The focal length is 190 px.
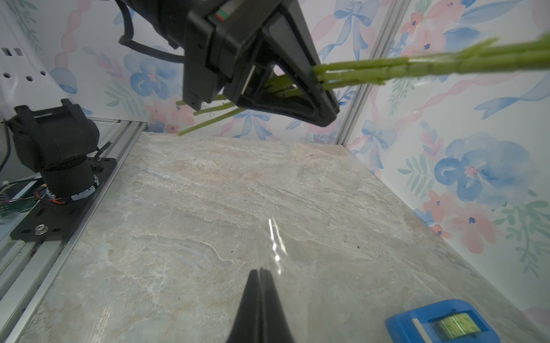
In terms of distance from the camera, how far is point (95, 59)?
505 mm

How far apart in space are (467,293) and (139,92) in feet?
2.837

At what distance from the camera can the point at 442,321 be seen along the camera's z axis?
0.825 ft

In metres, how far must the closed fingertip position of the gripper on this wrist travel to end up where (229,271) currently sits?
0.225

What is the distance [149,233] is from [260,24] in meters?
0.331

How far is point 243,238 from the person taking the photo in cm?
34.4

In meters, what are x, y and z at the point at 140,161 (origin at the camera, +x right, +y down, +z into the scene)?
(-0.291, -0.022, 0.457)

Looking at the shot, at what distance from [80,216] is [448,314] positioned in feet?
1.837

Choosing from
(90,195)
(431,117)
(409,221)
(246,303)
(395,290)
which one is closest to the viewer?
(246,303)

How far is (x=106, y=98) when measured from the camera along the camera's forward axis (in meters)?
0.554

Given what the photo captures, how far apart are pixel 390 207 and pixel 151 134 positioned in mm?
685

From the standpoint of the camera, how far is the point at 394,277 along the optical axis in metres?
0.337

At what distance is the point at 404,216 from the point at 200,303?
19.26 inches

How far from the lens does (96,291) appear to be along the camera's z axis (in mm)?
243

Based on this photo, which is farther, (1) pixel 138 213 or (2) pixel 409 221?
(2) pixel 409 221

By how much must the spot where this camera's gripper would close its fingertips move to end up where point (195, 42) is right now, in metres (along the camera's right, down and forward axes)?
(-0.035, -0.112, 0.002)

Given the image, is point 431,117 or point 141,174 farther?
point 431,117

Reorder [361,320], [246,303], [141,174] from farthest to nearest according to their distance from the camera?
[141,174], [361,320], [246,303]

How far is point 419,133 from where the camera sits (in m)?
0.520

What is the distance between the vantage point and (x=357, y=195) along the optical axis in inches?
20.18

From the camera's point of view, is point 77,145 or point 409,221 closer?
point 77,145

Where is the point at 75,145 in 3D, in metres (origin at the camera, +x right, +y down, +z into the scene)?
(-0.283, -0.036, 0.290)

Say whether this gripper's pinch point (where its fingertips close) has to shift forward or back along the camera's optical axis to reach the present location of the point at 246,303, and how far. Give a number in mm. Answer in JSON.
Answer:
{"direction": "back", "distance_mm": 21}

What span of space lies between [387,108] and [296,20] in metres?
0.626

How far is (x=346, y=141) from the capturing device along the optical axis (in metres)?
0.770

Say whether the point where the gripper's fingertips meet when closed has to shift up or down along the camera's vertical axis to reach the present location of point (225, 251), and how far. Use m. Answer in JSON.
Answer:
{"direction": "down", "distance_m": 0.073}

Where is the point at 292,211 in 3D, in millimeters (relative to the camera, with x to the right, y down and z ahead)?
(64, 81, 420)
